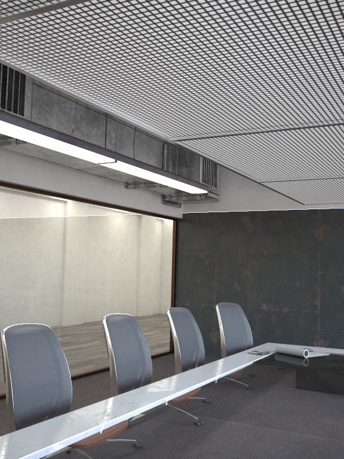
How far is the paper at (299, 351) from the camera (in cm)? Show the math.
Endpoints: (275, 345), (328, 355)
Physical size ≈ 50.4 cm
Apparent size = √((328 − 275)² + (355 − 345)²) = 54 px
Focal length ≈ 530 px
Distance = focal length × physical size / apparent size = 530 × 50.4 / 54 = 494.7 cm
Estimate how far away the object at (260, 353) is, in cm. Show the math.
Endpoints: (248, 353), (270, 353)
Physical size ≈ 19.8 cm
Apparent size = 270 − 248 = 22 px
Distance = focal length × physical size / apparent size = 530 × 19.8 / 22 = 477.0 cm
